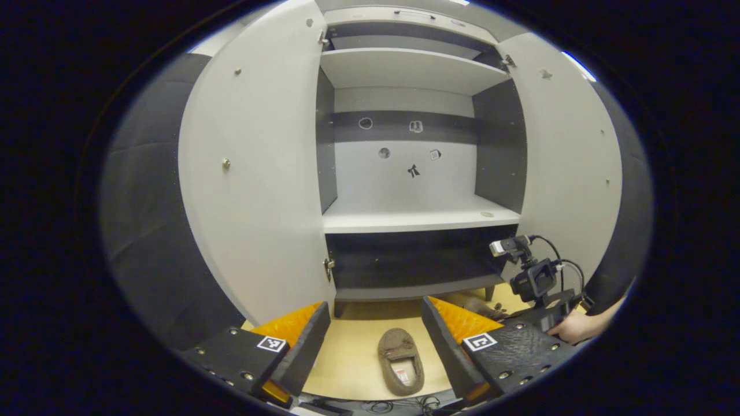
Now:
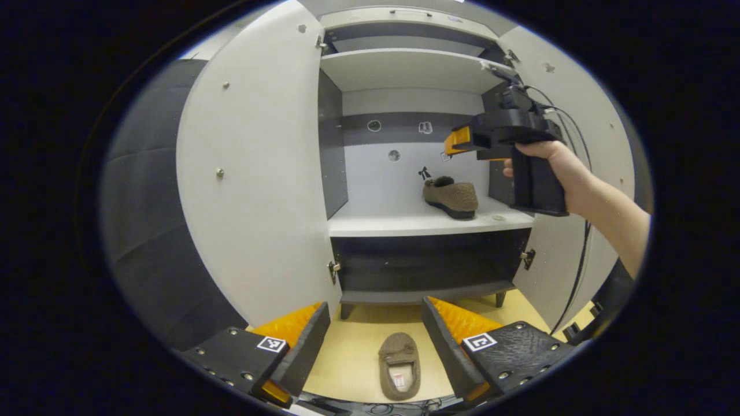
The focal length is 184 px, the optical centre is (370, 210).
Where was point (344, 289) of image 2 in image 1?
[338, 286]
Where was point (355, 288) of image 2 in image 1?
[349, 285]
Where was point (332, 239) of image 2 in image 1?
[326, 236]
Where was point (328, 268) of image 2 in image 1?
[323, 265]
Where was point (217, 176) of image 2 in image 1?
[223, 167]
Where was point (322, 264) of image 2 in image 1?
[319, 261]
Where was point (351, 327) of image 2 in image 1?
[346, 324]
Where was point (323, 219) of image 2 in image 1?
[319, 215]
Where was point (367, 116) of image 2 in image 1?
[359, 113]
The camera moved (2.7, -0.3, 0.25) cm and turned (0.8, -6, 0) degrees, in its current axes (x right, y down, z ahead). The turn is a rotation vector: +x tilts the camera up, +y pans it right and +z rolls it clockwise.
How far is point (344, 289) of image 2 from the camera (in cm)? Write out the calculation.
In image 1: (338, 286)
Lens distortion: too large to triangulate
Depth ≈ 41.1 cm
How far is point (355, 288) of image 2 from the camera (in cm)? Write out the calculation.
In image 1: (349, 285)
Lens distortion: too large to triangulate
Depth ≈ 41.4 cm
